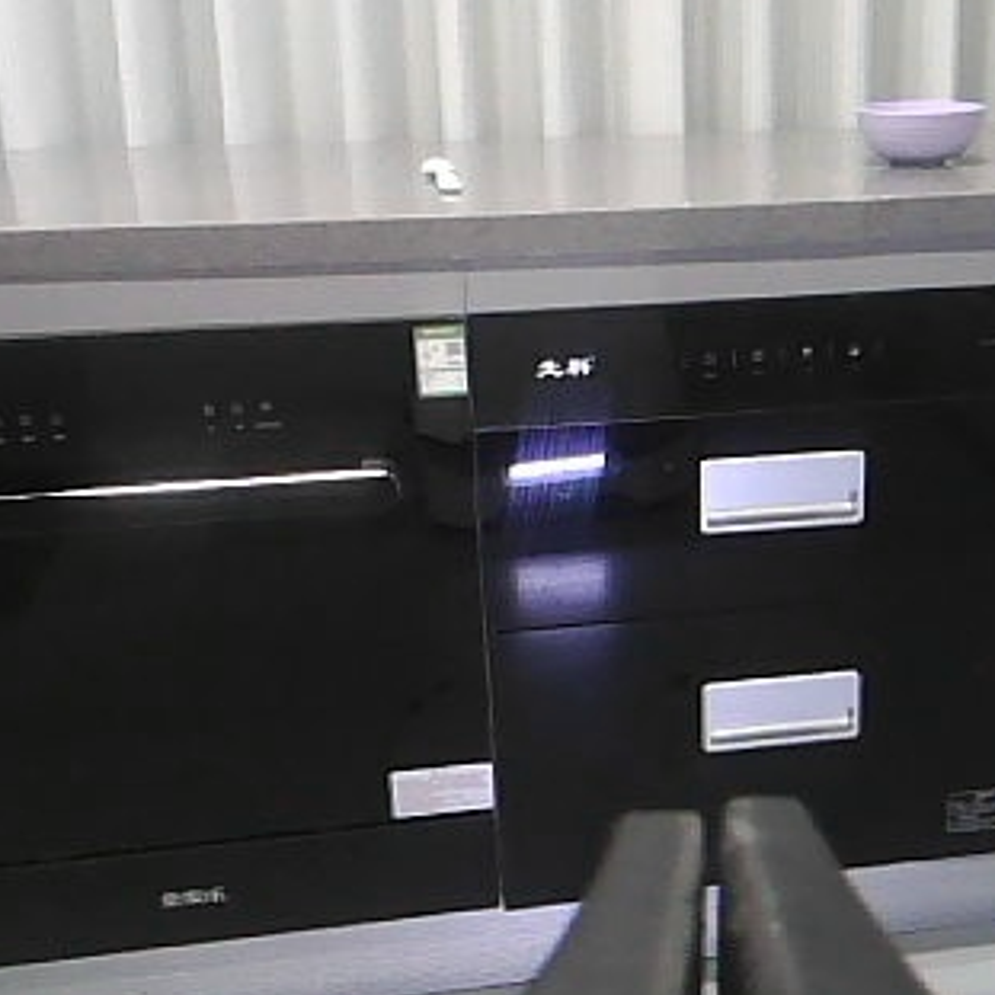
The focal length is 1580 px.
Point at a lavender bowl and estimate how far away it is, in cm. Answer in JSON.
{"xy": [923, 132], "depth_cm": 158.2}
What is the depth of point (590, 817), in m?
1.59
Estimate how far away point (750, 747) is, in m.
1.60
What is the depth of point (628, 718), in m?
1.56
